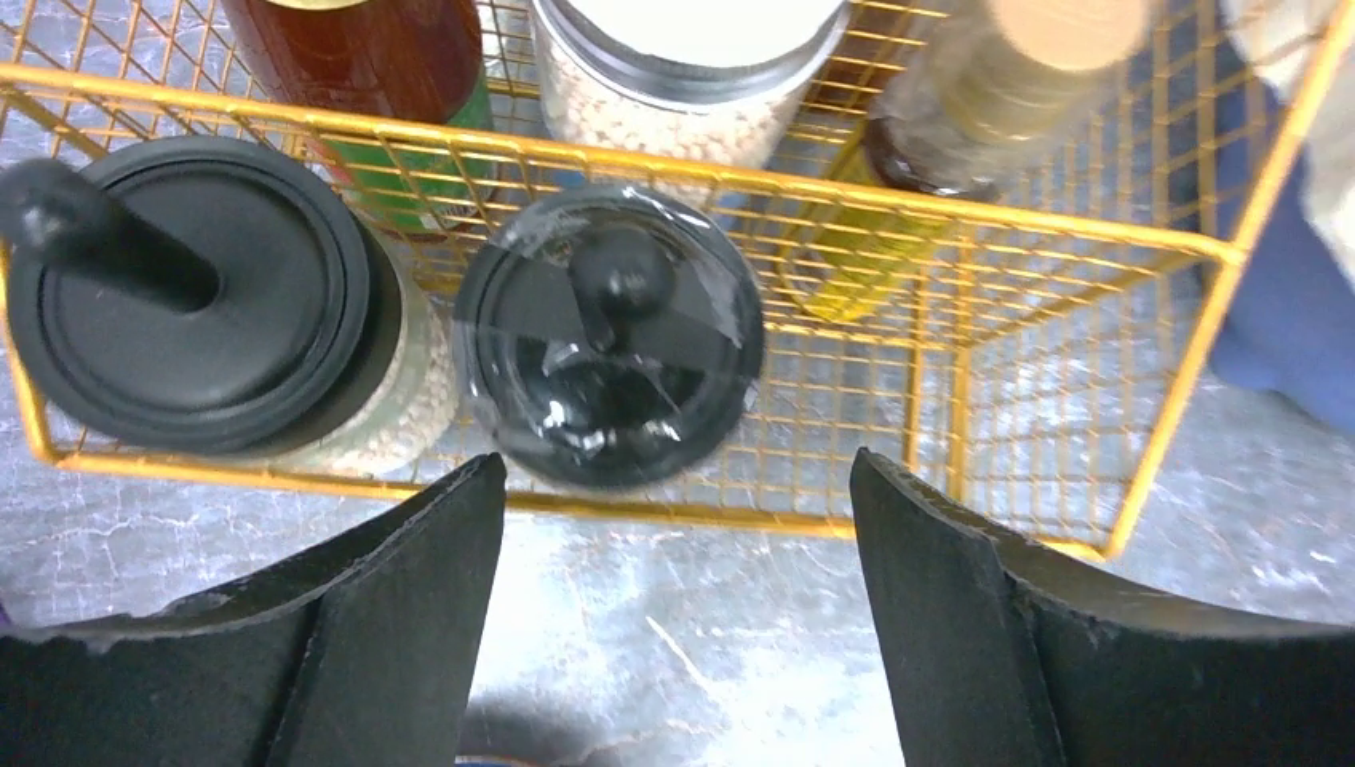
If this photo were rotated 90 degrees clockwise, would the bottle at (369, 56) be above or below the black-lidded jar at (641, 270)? above
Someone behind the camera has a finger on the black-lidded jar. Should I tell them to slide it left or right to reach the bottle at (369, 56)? left
